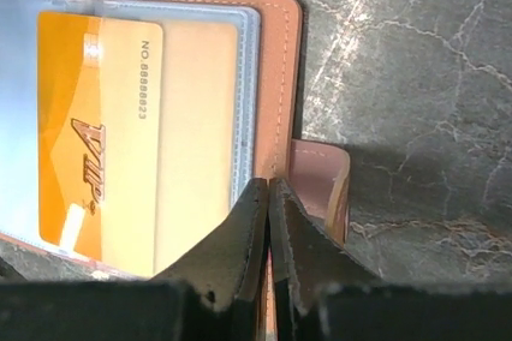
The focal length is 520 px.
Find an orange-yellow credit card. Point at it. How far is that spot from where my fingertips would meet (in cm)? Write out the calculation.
Where the fingertips would meet: pixel (269, 189), depth ~ 14.9 cm
Orange-yellow credit card: pixel (101, 52), depth ~ 17.0 cm
Ahead = object depth - fingertip depth = 17.0 - 14.9 = 2.1 cm
Right of the fingertips ~ -5.5 cm
Down from the fingertips ~ -4.2 cm
Total distance = sqrt(ahead**2 + right**2 + down**2) = sqrt(2.1**2 + (-5.5)**2 + (-4.2)**2) = 7.2 cm
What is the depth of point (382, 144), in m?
0.141
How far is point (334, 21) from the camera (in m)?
0.142
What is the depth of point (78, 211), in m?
0.187
